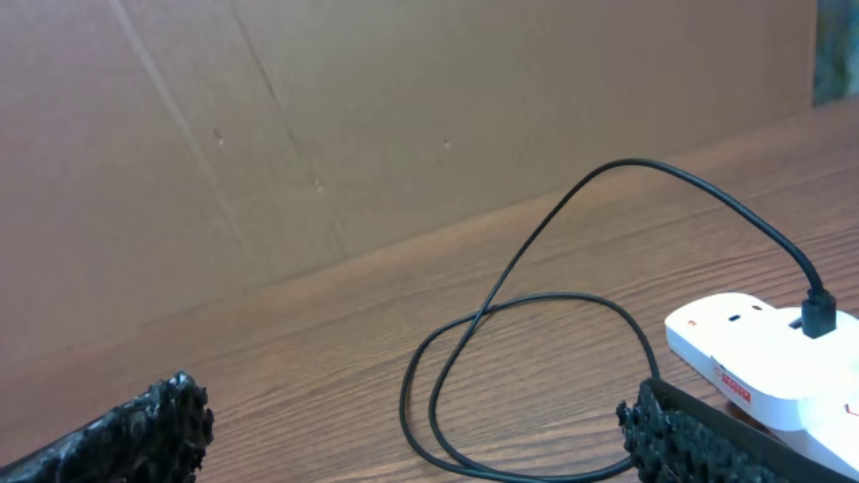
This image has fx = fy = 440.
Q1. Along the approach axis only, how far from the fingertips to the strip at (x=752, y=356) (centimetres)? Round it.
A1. 11

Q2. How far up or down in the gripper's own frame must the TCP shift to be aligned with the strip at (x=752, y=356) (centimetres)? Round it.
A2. down by 8

